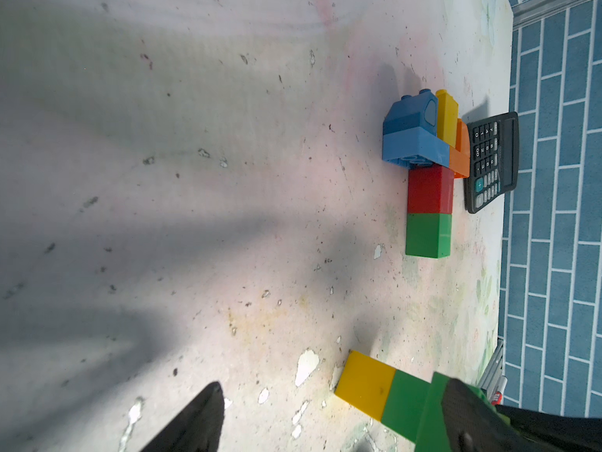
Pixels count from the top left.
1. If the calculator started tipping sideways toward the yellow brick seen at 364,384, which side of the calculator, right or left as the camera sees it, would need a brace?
left
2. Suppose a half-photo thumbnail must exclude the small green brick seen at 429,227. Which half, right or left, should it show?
left
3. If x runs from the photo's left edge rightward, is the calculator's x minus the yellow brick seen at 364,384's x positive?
yes
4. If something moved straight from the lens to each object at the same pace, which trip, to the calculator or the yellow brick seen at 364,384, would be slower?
the calculator
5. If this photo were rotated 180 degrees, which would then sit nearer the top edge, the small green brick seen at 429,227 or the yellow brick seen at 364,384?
the yellow brick
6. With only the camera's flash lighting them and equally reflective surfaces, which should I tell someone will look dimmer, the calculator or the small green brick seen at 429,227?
the calculator
